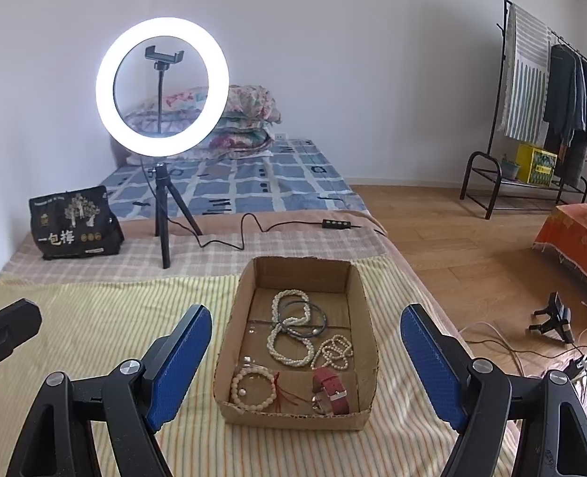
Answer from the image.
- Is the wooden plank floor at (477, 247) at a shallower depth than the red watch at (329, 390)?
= no
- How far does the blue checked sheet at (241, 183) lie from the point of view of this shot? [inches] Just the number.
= 39.0
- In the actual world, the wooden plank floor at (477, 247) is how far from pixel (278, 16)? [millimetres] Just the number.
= 1689
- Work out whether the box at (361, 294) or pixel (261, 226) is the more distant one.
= pixel (261, 226)
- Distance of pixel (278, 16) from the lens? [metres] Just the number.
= 1.325
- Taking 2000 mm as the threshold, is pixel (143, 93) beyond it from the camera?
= no
